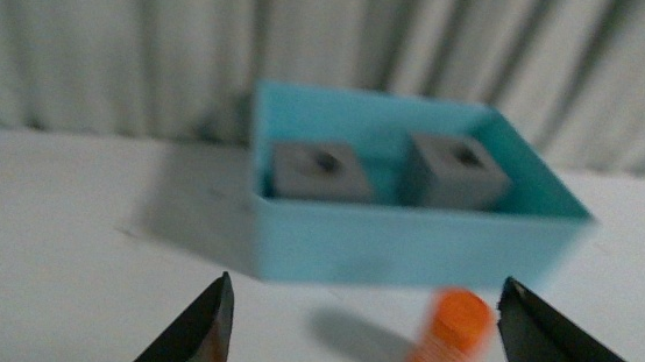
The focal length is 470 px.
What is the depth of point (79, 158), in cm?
55.1
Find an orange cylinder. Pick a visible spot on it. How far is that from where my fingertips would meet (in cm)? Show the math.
Where the fingertips would meet: at (354, 281), depth ≈ 10.2 cm
Orange cylinder: at (458, 331), depth ≈ 31.8 cm
Forward = object depth - fingertip depth = 31.8 - 10.2 = 21.6 cm
Right of the fingertips ≈ 9.0 cm
Down from the fingertips ≈ 8.0 cm
Total distance = sqrt(forward^2 + right^2 + down^2) = sqrt(21.6^2 + 9.0^2 + 8.0^2) = 24.7 cm
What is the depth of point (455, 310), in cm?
33.0
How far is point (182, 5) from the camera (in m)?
0.497
